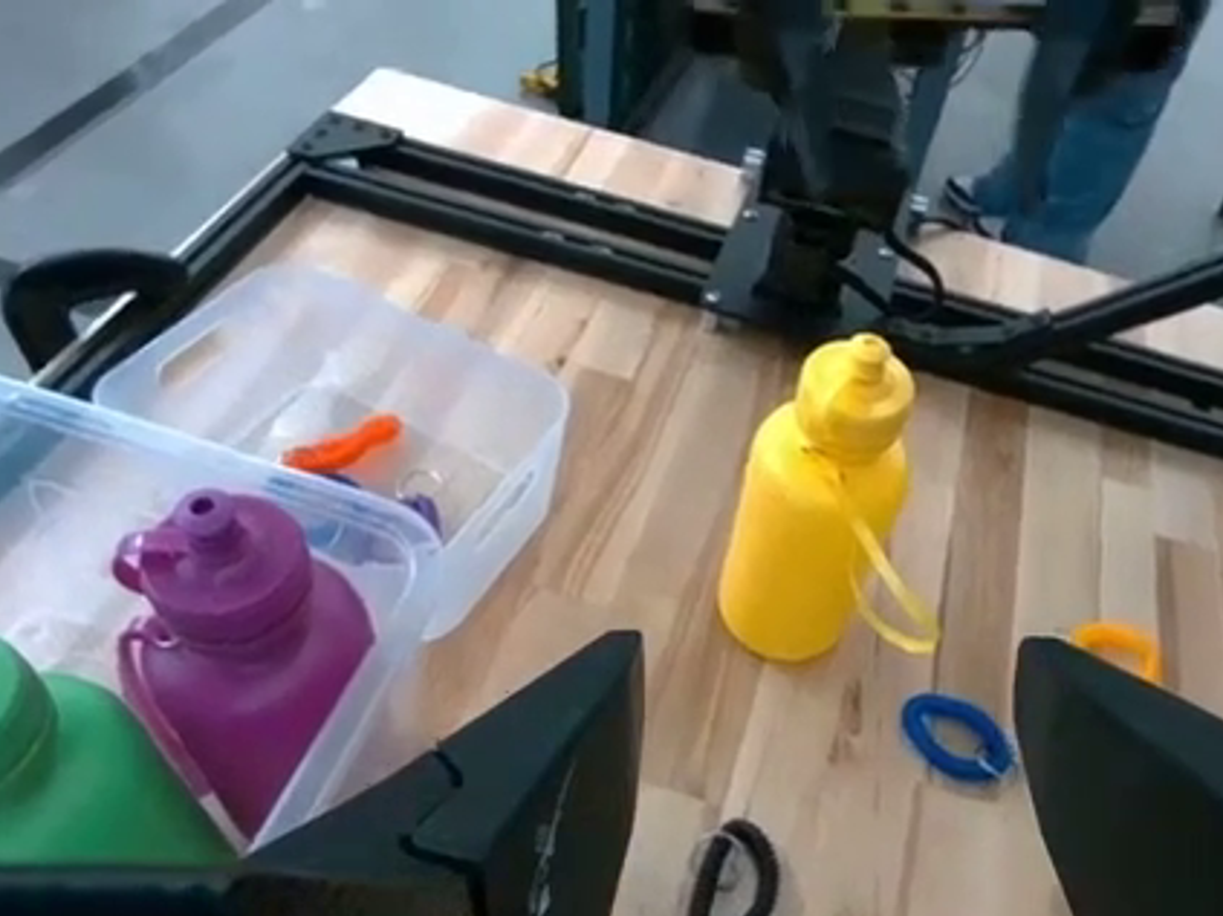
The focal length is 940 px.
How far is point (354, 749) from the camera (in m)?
0.293
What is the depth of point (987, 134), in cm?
244.6
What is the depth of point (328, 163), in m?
0.672
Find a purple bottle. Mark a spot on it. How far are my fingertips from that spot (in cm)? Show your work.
Where the fingertips would meet: pixel (832, 693), depth ≈ 11.0 cm
Purple bottle: pixel (241, 654), depth ≈ 29.4 cm
Ahead = object depth − fingertip depth = 29.4 − 11.0 = 18.4 cm
Right of the fingertips ≈ -16.9 cm
Down from the fingertips ≈ 2.1 cm
Total distance = √(ahead² + right² + down²) = √(18.4² + (-16.9)² + 2.1²) = 25.1 cm
